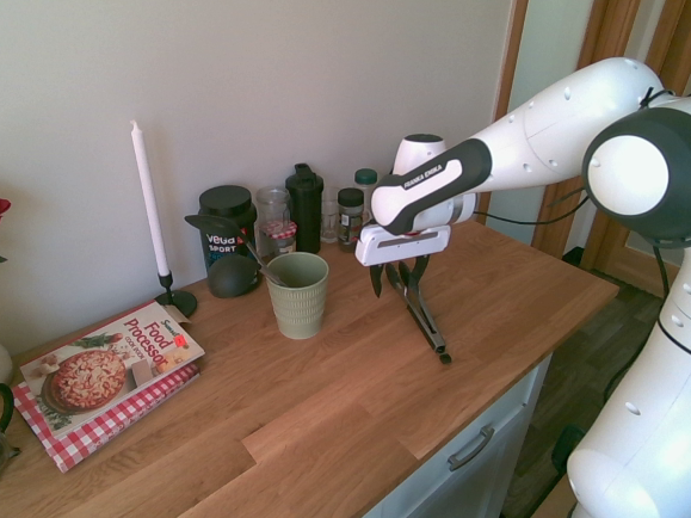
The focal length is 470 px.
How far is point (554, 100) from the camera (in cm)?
51.1
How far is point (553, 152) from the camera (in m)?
0.524
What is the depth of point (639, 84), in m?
0.454
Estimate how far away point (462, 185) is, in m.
0.614
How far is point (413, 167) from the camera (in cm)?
82.2
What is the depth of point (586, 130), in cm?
48.5
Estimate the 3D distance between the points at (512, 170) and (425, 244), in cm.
38.6
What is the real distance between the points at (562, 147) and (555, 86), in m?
0.070
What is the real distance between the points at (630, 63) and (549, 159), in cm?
11.7
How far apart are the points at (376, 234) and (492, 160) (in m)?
0.335
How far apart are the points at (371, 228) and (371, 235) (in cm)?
1.6
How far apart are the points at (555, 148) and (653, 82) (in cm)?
10.3
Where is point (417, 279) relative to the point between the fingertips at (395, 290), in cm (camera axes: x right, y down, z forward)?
4.4, -2.4, -1.1
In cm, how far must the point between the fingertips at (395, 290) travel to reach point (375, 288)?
5.3
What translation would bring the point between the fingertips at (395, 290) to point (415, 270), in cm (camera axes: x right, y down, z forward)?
4.0, -4.5, -1.5
